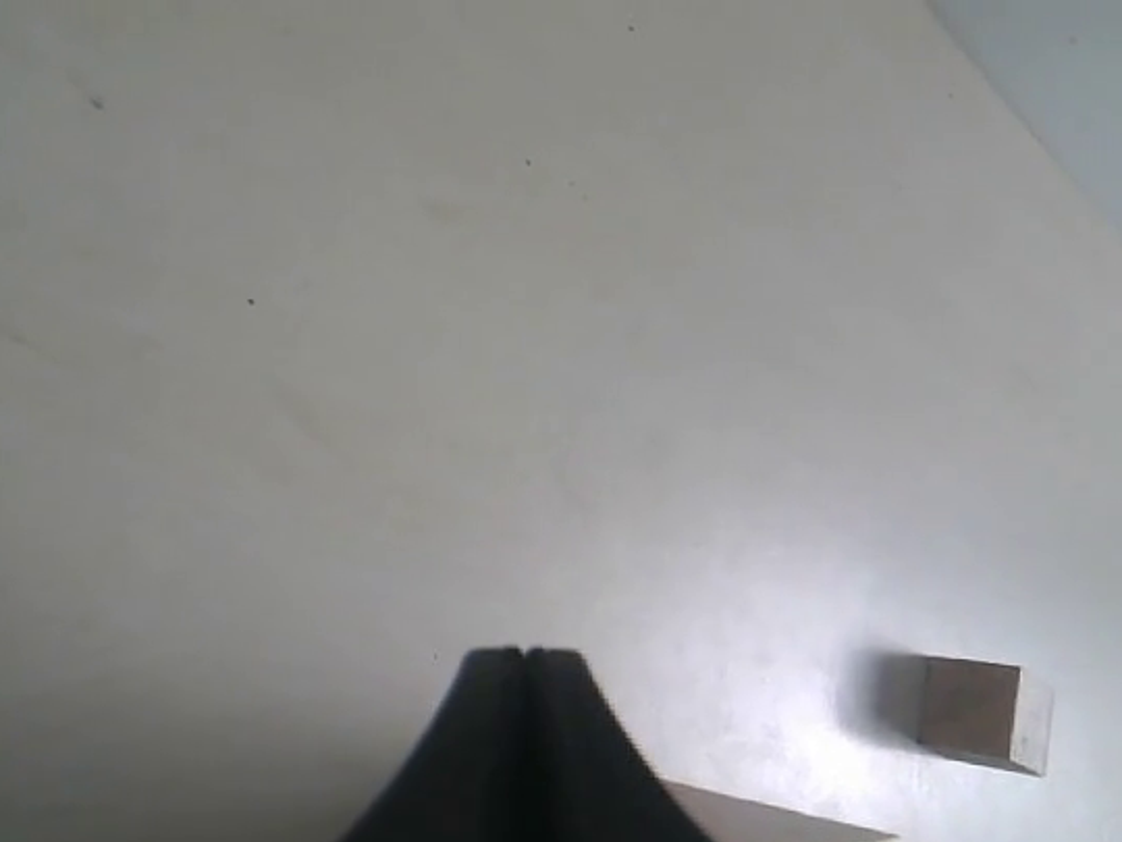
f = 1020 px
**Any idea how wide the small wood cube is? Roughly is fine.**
6 centimeters.

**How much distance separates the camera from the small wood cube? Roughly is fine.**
43 centimeters.

